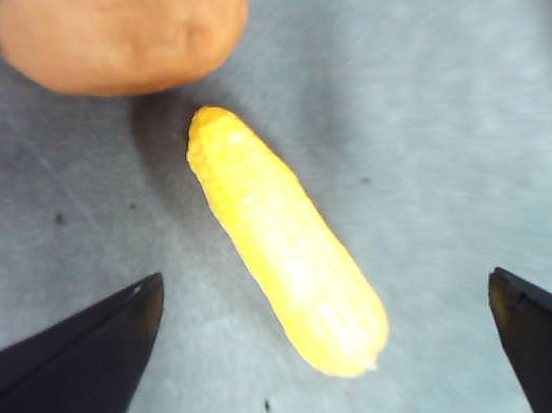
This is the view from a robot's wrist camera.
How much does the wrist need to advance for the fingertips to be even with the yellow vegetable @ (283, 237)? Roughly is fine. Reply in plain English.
The yellow vegetable @ (283, 237) lies ahead of the gripper tips, along the gripper axis, by 7cm.
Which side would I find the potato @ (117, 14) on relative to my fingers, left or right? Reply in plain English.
In this image, the potato @ (117, 14) sits on the gripper's left.
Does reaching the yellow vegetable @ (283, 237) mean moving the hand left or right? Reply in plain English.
In this image, the yellow vegetable @ (283, 237) sits on the gripper's left.
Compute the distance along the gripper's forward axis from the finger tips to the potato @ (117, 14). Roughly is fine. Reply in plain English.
Only counting the approach direction, the potato @ (117, 14) is forward of the fingertip plane by 7cm.
